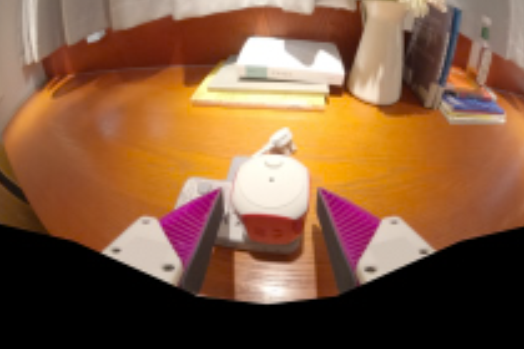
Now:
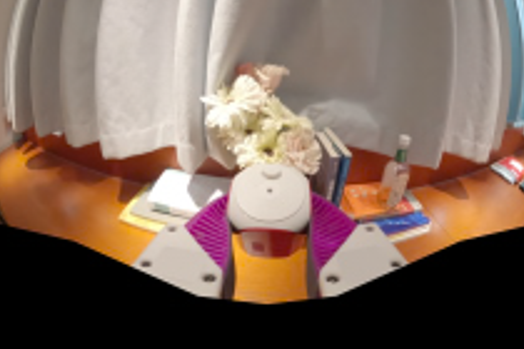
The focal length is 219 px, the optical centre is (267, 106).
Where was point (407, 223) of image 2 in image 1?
[490, 108]
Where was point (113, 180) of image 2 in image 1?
[173, 70]
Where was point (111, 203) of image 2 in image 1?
[174, 89]
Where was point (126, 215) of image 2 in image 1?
[201, 94]
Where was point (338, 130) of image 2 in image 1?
hidden
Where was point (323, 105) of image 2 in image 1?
out of view
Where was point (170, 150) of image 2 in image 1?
[255, 15]
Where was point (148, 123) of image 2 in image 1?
out of view
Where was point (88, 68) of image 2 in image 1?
out of view
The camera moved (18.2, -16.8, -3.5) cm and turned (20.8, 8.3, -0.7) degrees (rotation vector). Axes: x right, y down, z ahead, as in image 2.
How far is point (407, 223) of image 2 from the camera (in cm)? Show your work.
In image 1: (490, 108)
Lens distortion: too large to triangulate
Estimated depth ≈ 42.4 cm
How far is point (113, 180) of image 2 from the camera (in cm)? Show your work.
In image 1: (173, 70)
Lens distortion: too large to triangulate
Estimated depth ≈ 60.7 cm
